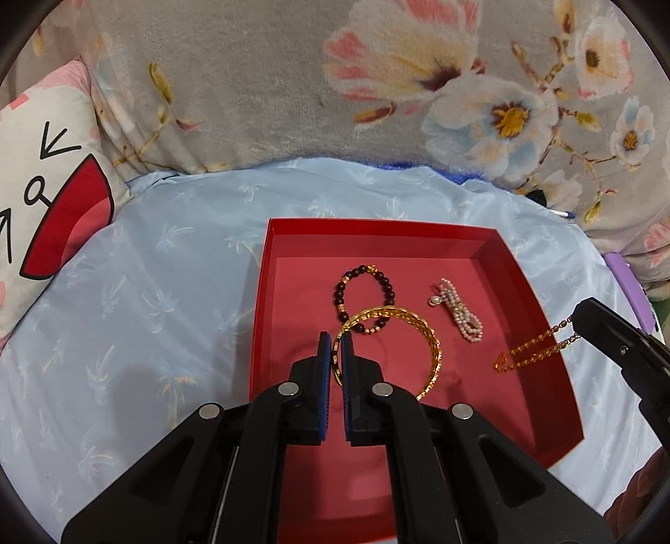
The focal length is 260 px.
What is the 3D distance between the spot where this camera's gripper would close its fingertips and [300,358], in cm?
7.2

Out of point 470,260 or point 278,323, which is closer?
point 278,323

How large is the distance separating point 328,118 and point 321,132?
23mm

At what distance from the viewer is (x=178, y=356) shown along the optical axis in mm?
174

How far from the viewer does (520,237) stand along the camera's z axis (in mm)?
284

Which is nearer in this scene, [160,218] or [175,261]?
[175,261]

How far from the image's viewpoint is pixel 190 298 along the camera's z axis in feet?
0.68

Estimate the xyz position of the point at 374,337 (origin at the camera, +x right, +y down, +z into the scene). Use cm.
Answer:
(3.2, 5.4, 20.7)

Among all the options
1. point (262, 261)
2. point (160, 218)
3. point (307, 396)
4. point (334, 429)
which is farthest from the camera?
point (160, 218)

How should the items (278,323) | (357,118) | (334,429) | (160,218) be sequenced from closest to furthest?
(334,429), (278,323), (160,218), (357,118)

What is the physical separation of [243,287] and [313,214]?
11.0 cm

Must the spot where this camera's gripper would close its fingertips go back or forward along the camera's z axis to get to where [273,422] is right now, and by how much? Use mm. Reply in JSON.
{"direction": "back", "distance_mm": 68}

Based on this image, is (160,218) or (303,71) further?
(160,218)

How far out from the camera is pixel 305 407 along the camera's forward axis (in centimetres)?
7.4

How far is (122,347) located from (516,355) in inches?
14.72

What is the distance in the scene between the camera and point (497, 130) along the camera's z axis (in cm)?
27.5

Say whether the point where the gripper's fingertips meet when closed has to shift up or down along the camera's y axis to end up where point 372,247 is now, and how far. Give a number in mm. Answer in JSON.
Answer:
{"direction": "up", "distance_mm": 59}

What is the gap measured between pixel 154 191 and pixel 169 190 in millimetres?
30

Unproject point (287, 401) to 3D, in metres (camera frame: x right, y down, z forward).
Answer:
(-0.015, 0.040, 0.072)

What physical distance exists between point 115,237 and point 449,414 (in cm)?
35.4

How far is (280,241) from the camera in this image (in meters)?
0.23

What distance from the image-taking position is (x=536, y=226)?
0.30 metres

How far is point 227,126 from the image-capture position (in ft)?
0.94

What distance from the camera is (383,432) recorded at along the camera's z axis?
6.5cm

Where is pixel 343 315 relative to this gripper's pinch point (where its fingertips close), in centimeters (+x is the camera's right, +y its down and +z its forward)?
(0.7, 0.2, 8.1)

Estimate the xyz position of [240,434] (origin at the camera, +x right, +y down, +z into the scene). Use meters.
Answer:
(-0.029, 0.050, 0.064)

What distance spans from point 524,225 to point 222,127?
1.482ft
